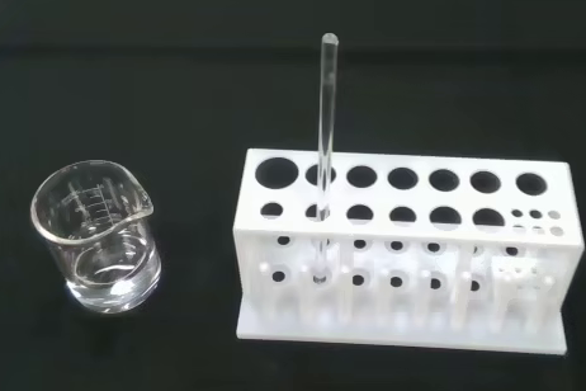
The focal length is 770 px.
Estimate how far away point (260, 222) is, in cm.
50.7
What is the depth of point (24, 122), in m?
0.684
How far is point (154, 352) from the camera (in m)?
0.540
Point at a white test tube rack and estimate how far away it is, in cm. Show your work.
Position in the image: (459, 257)
Endpoints: (235, 242), (579, 259)
Size in pixels = √((579 - 235)² + (259 - 242)²) = 344 px
True size ≈ 22.6 cm
Depth = focal length · true size / size in pixels = 770 · 22.6 / 344 = 50.6 cm
